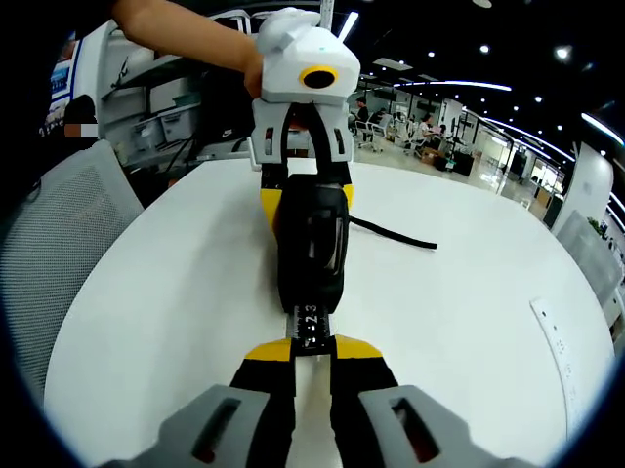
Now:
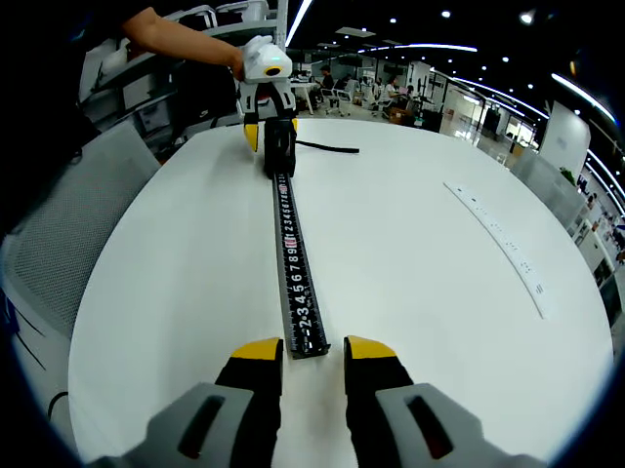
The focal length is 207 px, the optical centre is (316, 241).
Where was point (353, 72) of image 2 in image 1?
[387, 106]
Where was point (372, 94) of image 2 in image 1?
[406, 131]
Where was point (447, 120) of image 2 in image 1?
[476, 162]
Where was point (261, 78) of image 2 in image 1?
[294, 92]
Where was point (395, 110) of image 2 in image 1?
[428, 150]
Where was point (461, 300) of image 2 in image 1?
out of view
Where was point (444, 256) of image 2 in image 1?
out of view
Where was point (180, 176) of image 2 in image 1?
[152, 247]
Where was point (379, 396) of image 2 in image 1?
on the gripper
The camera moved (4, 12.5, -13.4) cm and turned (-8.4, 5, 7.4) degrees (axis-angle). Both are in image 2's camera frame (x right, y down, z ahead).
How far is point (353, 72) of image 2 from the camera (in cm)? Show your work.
Same point in image 1: (387, 106)
Lens distortion: too large to triangulate
Depth ≈ 409.5 cm
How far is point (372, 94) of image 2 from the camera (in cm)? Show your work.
Same point in image 1: (406, 131)
Lens distortion: too large to triangulate
Depth ≈ 410.6 cm
